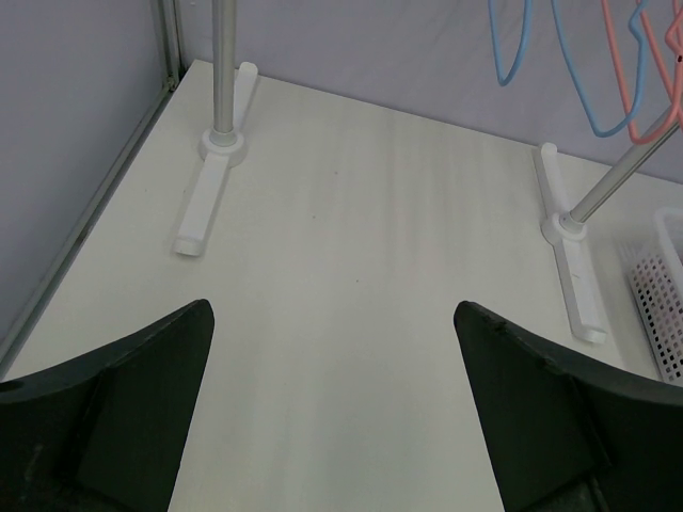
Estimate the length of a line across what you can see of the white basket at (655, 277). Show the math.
Actual span ≈ 18.9 cm
Edges: (655, 213), (655, 358)
Apparent span = 358 - 213 = 145 px
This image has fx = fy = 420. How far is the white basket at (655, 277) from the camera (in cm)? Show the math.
Distance from the camera = focal length · actual span / apparent span = 420 · 18.9 / 145 = 54.7 cm
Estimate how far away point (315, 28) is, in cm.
62.1
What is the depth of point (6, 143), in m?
0.374
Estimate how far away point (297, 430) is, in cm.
40.3
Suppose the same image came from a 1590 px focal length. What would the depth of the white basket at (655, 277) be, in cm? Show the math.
Distance from the camera = focal length · actual span / apparent span = 1590 · 18.9 / 145 = 207.2 cm
